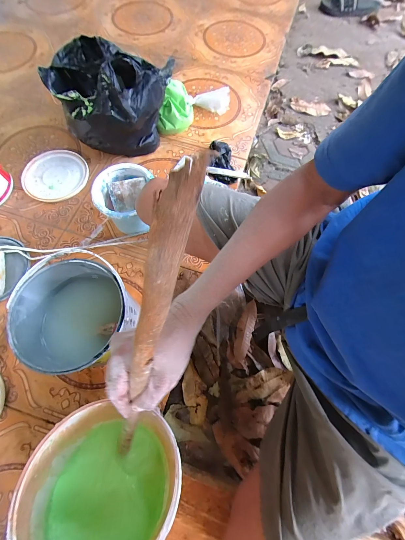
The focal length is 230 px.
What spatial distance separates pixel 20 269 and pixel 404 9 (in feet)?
6.43

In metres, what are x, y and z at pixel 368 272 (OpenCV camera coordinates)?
(0.175, 0.003, 0.245)

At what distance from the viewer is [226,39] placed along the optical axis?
0.95 metres

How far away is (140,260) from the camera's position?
0.60 m

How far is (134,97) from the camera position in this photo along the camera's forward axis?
560 millimetres

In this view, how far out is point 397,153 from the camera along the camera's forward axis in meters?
0.19

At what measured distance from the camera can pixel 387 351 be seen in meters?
0.24

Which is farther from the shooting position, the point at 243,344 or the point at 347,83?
the point at 347,83

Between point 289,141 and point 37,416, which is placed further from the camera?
point 289,141

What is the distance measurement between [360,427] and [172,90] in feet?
2.92

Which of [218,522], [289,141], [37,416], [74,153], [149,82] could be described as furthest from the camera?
[289,141]

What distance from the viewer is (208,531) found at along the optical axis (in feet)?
1.40

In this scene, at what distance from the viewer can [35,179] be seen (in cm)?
67.1

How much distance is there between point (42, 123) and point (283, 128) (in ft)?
2.65

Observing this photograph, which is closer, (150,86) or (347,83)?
(150,86)

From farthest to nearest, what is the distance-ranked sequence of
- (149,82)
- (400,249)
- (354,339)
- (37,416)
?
(149,82) > (37,416) > (354,339) > (400,249)

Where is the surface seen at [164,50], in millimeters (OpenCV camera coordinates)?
(-147, -861, 912)

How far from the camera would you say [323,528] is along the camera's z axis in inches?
11.77

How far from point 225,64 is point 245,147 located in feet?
1.42

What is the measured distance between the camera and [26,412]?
47.8cm

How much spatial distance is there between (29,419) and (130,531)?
0.929 feet

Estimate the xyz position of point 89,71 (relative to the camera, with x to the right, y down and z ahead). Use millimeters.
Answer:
(-278, -488, 573)

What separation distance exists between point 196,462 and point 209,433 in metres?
0.06
